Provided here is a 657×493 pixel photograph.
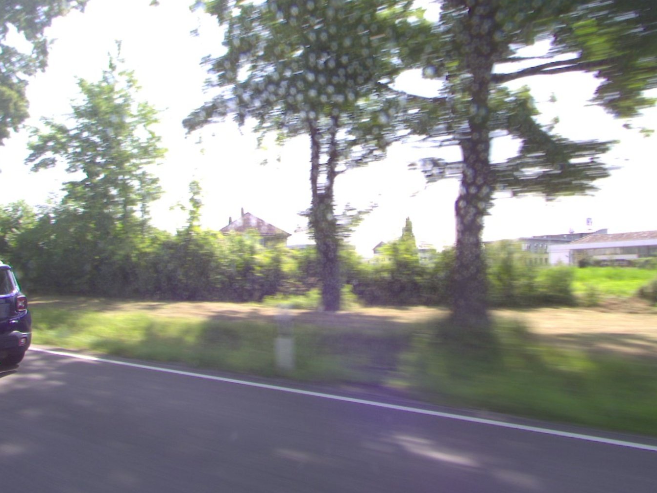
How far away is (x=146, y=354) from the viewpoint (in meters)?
8.23

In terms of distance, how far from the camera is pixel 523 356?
7799mm

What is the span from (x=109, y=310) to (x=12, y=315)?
819 cm

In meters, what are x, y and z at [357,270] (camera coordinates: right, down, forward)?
(1.20, 0.98, 20.43)

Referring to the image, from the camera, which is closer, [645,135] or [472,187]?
[472,187]

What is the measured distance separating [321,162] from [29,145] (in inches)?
485

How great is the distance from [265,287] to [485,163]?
13.4 m

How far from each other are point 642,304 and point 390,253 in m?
9.74

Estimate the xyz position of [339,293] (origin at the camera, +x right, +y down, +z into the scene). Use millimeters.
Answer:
(351, 1520, 16108)

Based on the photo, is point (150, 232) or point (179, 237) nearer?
point (150, 232)

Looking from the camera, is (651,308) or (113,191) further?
(113,191)

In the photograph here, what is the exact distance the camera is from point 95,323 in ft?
40.6

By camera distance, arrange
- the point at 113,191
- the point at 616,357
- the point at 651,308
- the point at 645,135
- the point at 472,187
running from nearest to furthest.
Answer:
the point at 616,357 → the point at 472,187 → the point at 645,135 → the point at 651,308 → the point at 113,191

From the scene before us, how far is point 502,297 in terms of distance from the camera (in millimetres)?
19262

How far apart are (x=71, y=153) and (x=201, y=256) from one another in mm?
6941

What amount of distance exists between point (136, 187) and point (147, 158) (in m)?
2.90

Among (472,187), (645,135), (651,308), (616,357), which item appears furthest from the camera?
(651,308)

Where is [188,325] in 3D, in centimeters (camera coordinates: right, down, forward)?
(-330, 177, 1109)

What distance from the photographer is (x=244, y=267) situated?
70.0 feet

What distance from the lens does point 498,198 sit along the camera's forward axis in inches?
327

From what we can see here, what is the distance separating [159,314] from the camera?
12592 mm

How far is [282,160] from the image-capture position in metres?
19.1

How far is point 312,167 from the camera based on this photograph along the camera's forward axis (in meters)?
16.6
